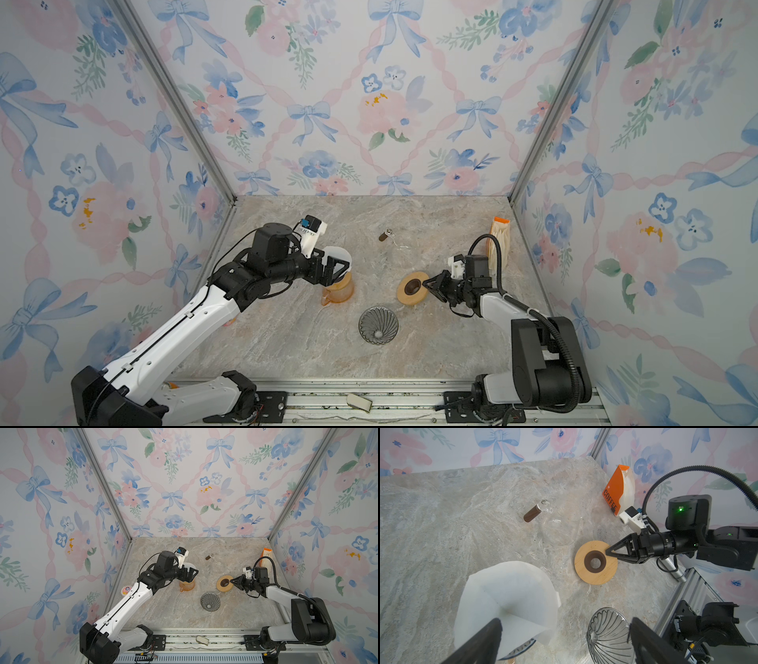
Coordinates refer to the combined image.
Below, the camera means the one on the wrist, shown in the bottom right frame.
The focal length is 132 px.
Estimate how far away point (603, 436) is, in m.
0.67
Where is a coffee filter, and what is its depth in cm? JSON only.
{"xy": [506, 591], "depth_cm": 19.2}
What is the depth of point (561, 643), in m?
0.30
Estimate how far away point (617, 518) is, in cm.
57.2
